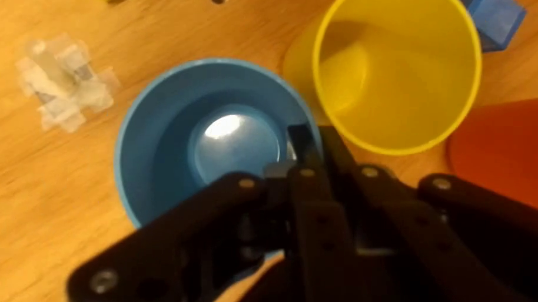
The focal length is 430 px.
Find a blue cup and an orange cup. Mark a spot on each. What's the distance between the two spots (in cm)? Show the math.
Blue cup: pixel (213, 111), depth: about 21.5 cm
Orange cup: pixel (527, 145), depth: about 21.0 cm
Offset across the image: about 15.4 cm
Depth offset = 21.5 - 21.0 = 0.5 cm
Total distance = sqrt(offset across the image^2 + depth offset^2) = sqrt(15.4^2 + 0.5^2) = 15.4 cm
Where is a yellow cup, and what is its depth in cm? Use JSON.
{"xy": [384, 60], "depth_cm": 25.0}
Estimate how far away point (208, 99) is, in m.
0.199
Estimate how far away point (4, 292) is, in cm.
23.9
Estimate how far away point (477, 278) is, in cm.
7.7
